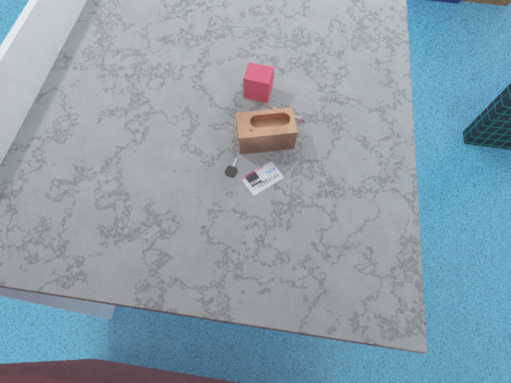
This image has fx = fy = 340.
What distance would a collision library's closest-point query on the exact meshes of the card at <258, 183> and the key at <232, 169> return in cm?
1.6 centimeters

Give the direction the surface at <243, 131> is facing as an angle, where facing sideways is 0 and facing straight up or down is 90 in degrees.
90°

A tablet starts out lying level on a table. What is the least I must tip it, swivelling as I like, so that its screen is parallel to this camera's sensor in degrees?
25°

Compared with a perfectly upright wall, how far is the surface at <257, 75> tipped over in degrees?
90°

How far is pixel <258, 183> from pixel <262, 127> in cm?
13.1 centimeters

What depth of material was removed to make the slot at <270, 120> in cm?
2.0 centimeters

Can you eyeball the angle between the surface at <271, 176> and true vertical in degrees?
90°

